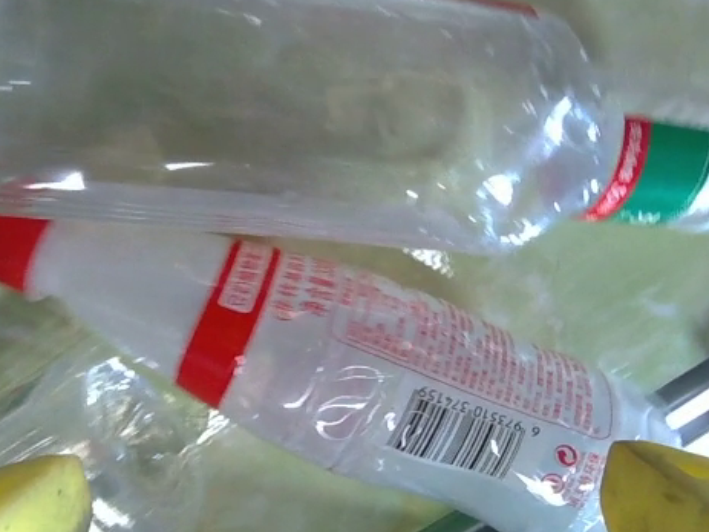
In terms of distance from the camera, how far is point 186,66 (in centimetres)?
14.9

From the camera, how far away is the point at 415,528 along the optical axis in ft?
0.760

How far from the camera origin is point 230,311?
0.495 feet

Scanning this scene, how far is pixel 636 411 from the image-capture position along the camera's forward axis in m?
0.176

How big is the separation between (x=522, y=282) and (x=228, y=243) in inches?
4.17

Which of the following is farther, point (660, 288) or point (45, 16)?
point (660, 288)

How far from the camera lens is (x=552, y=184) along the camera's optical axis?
0.145 m

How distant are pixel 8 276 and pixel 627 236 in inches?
7.71

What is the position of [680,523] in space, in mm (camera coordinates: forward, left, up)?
(79, -42, -33)

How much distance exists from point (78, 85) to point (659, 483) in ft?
0.511

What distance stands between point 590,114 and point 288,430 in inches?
4.27

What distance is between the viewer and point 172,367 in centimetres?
15.7

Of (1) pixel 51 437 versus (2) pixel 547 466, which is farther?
(1) pixel 51 437

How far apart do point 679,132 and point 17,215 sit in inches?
6.71

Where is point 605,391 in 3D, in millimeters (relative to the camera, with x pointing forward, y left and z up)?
(175, -72, -36)

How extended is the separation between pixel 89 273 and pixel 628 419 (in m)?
0.154

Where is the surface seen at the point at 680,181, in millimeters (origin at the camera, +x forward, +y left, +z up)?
(154, -84, 22)

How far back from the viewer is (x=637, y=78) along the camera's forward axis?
19.6 centimetres

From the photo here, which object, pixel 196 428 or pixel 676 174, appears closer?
pixel 676 174

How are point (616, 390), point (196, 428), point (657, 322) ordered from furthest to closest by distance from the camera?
point (657, 322) → point (196, 428) → point (616, 390)

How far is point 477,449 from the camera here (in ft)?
0.530

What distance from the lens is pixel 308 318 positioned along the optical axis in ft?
0.502

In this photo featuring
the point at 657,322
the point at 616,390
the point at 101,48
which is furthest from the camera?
the point at 657,322
